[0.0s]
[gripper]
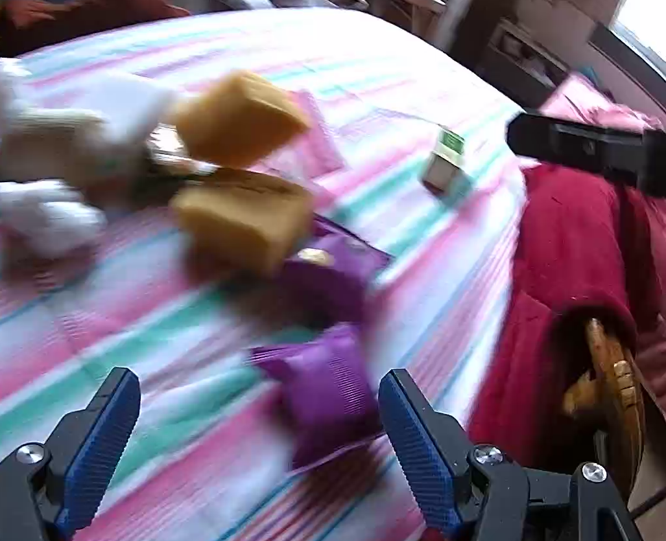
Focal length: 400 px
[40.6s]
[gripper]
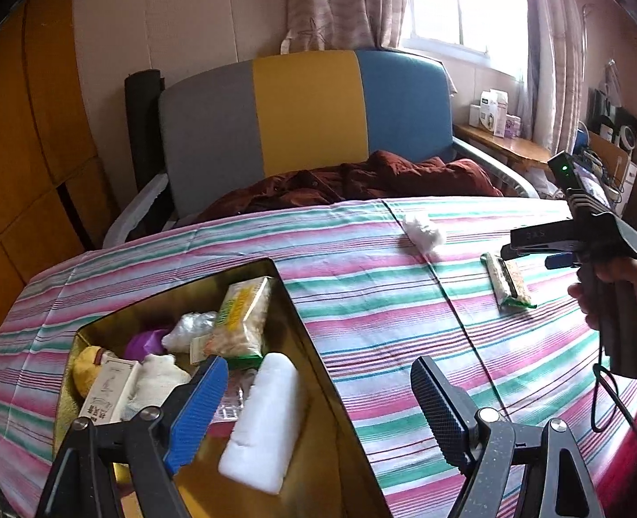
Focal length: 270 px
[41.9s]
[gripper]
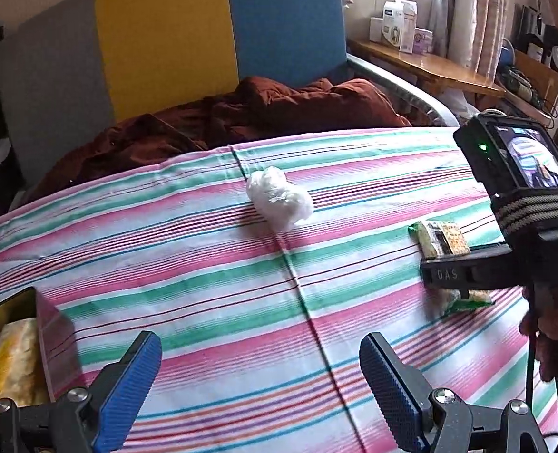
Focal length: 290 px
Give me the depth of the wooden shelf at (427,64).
87.5 centimeters

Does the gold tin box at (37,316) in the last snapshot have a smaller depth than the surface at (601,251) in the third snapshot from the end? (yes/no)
yes

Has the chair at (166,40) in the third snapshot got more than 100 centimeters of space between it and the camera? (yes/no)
no

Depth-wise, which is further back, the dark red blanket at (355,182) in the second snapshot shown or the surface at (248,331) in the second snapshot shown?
the dark red blanket at (355,182) in the second snapshot shown

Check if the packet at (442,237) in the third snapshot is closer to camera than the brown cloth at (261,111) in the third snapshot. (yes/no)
yes

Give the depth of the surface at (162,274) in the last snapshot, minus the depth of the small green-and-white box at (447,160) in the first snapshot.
-10.0 centimeters

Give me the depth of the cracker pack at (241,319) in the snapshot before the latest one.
21.1 centimeters

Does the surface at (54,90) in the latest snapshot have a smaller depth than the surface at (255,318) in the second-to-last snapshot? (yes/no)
no

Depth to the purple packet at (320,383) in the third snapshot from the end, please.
16.8 centimeters

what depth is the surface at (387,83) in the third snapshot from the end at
47.4 centimeters

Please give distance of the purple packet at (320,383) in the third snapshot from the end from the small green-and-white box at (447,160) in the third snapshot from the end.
24.2 centimeters

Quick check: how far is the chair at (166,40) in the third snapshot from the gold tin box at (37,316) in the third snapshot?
78.9 centimeters

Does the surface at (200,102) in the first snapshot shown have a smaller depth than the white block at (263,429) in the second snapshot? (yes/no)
no

